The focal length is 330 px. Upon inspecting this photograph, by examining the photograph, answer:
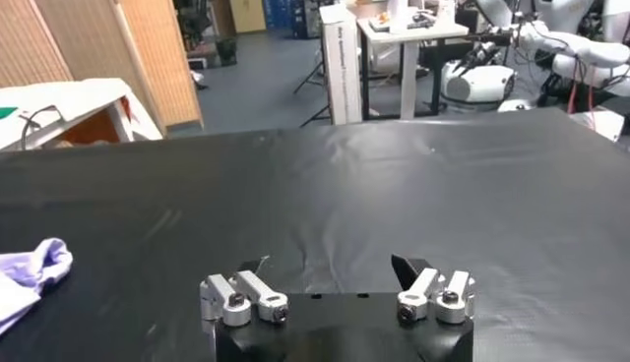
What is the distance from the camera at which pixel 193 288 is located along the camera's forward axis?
0.284 m
